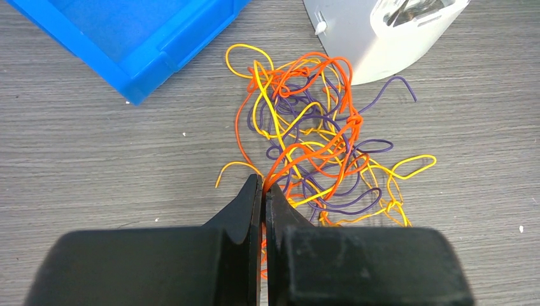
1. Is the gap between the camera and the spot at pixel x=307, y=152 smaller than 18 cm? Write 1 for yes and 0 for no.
0
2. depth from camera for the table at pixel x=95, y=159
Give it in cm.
22.4
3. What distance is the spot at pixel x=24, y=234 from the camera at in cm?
21.2
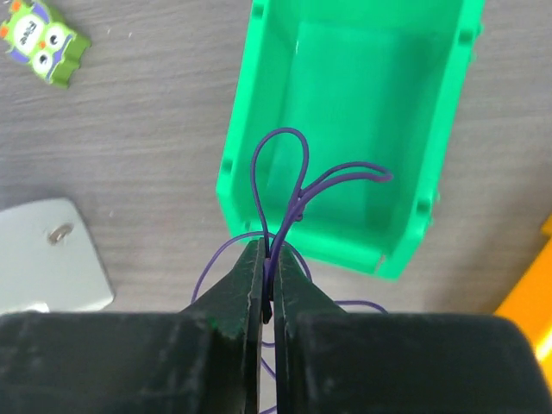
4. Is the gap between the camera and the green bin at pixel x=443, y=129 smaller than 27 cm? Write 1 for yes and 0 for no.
1
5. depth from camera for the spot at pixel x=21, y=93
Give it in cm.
33.9
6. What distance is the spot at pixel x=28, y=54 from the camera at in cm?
31.3
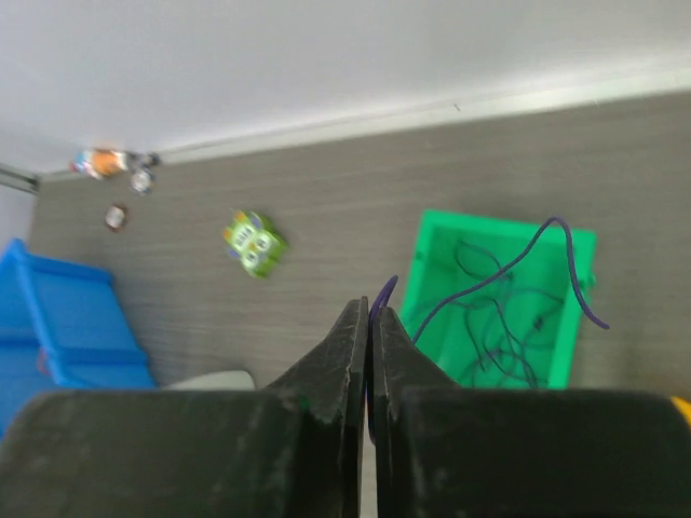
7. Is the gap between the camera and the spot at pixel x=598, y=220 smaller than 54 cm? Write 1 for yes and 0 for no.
1
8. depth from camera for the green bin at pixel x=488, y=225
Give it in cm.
32.2
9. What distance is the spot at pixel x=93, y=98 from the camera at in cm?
52.7
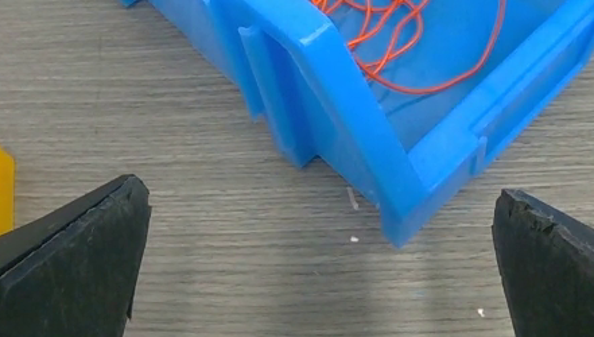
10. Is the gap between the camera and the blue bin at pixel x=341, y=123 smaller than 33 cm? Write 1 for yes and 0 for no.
1
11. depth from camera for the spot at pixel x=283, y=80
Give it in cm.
18.7
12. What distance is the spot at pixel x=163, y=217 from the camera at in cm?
25.3
